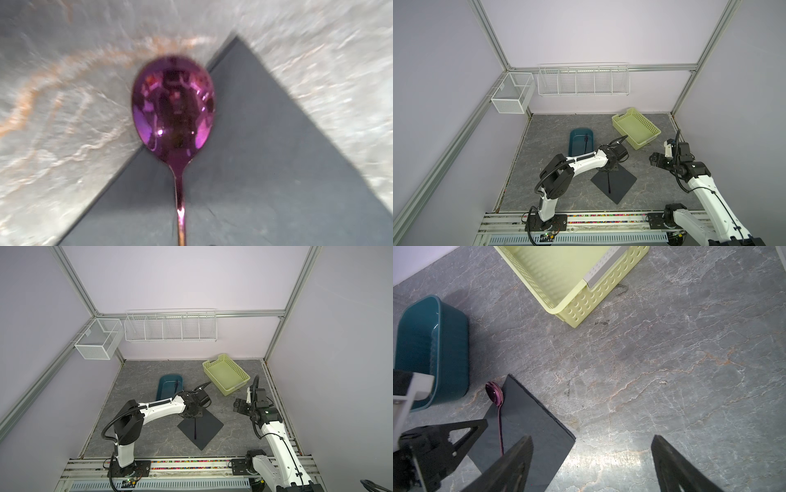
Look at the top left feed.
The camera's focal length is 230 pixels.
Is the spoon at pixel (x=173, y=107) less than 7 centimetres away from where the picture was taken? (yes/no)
no
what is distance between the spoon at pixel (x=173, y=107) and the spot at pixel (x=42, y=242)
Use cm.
Estimated: 10.8 centimetres.
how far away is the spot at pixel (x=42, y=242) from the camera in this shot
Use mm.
Approximately 126 millimetres.
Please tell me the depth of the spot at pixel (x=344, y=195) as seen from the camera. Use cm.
Approximately 14.0 centimetres.
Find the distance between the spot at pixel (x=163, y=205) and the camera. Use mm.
The camera is 127 millimetres from the spot at pixel (x=163, y=205).
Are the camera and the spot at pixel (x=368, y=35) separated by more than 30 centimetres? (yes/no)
no
